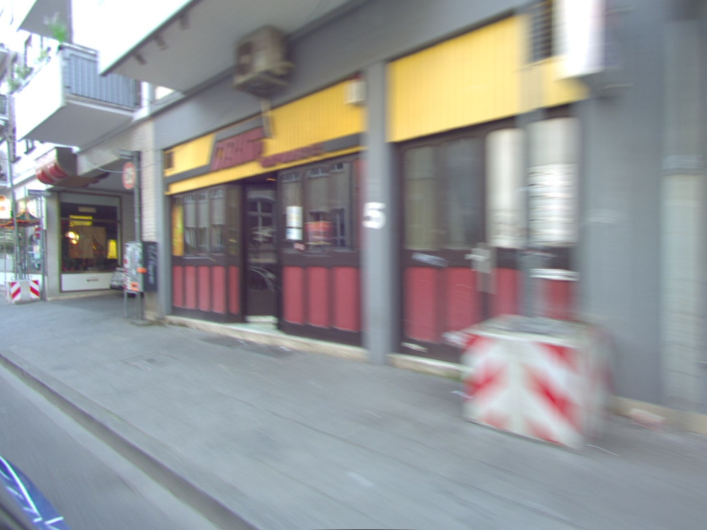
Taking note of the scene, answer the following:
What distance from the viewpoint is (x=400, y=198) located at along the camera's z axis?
526 centimetres

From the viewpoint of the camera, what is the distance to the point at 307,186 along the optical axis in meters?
6.39

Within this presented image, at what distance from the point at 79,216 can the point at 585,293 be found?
58.6ft

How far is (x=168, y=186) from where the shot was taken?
925cm

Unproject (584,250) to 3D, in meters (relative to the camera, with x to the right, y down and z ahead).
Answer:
(2.05, -0.12, 3.85)

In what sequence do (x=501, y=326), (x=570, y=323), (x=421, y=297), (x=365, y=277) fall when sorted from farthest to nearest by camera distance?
(x=365, y=277)
(x=421, y=297)
(x=501, y=326)
(x=570, y=323)

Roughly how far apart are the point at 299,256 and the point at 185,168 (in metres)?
3.84

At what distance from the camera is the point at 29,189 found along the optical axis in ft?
56.1

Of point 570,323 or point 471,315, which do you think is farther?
point 471,315

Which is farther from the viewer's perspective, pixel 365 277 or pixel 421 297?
pixel 365 277

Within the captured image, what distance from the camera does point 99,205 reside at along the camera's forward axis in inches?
670

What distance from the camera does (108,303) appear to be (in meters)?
14.9

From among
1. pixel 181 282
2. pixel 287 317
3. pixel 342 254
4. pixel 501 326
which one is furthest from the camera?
pixel 181 282

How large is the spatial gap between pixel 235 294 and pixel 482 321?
15.8 feet

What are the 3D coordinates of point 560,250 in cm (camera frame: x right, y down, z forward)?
(177, -12, 371)

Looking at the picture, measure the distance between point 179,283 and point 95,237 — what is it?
41.0 ft

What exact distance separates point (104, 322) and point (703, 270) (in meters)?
11.2

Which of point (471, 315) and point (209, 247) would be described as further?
point (209, 247)

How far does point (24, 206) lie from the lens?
19.1 m

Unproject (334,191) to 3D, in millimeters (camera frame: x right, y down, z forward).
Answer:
(-321, -1207, 7472)

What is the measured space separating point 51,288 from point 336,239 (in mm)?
14091

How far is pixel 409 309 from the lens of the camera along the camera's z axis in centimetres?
517

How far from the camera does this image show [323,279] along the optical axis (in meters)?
6.23
